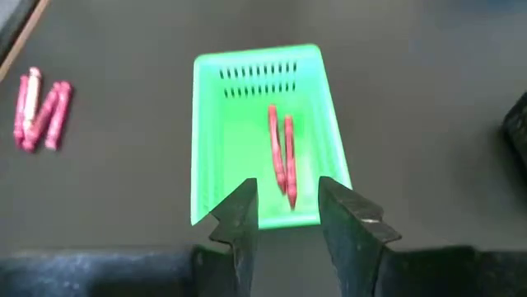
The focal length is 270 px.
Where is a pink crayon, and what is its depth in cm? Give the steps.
Pixel: (34, 133)
Opposite edges: (25, 149), (60, 84)
Size in pixels = sqrt((60 - 25)**2 + (149 - 84)**2) = 74 px
True size ~ 7.9 cm
Depth = focal length * true size / size in pixels = 270 * 7.9 / 74 = 28.8 cm
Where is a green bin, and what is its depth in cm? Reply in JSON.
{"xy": [248, 79], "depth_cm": 25.5}
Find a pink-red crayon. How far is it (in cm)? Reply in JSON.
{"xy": [64, 91], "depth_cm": 29.4}
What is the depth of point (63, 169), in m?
0.264
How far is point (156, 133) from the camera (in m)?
0.276
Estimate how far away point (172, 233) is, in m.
0.234
